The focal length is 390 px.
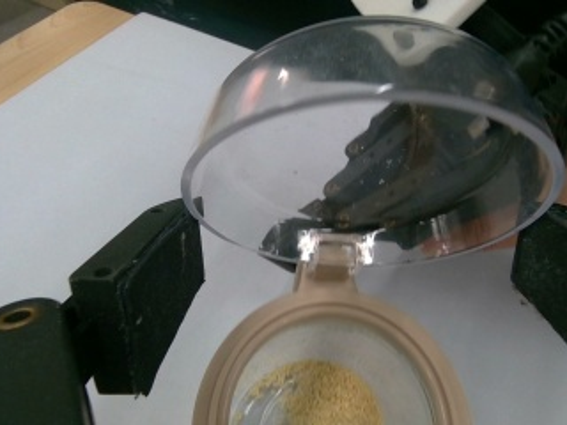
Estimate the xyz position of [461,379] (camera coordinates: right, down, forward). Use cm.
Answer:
(9.9, 9.3, 20.4)

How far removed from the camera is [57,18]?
0.418 m

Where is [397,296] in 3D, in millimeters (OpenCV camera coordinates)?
(70, 52, 231)

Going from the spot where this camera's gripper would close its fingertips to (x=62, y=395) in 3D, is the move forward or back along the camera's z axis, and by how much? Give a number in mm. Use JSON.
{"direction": "back", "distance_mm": 58}

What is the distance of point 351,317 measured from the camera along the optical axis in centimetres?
12.8

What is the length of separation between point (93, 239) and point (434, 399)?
214 mm

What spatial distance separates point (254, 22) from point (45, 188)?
25.1 centimetres

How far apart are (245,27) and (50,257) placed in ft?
0.910

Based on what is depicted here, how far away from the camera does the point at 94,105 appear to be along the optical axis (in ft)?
1.036

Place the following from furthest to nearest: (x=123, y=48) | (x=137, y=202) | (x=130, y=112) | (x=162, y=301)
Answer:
(x=123, y=48), (x=130, y=112), (x=137, y=202), (x=162, y=301)

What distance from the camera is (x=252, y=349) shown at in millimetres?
121

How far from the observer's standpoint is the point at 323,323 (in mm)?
130

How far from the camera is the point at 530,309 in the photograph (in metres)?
0.228

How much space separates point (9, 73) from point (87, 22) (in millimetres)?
98

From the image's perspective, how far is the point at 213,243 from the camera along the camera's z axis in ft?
0.813

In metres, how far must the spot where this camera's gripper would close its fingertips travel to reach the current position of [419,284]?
0.149

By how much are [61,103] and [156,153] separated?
9.4cm

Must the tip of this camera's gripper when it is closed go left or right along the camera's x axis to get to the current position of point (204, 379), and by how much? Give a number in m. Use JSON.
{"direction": "left", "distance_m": 0.043}

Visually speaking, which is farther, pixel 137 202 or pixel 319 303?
pixel 137 202

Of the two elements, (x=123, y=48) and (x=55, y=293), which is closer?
(x=55, y=293)

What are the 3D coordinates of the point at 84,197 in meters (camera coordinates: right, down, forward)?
(-0.130, -0.010, 0.265)

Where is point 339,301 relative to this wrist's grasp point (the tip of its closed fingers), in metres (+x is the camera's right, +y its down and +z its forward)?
(-0.001, 0.028, 0.019)

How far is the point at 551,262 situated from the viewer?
8.2cm

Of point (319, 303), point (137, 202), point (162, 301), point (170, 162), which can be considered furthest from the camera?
point (170, 162)

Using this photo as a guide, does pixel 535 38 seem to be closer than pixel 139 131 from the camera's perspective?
Yes

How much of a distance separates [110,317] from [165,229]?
0.022m

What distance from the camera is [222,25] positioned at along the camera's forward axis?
1.282 feet
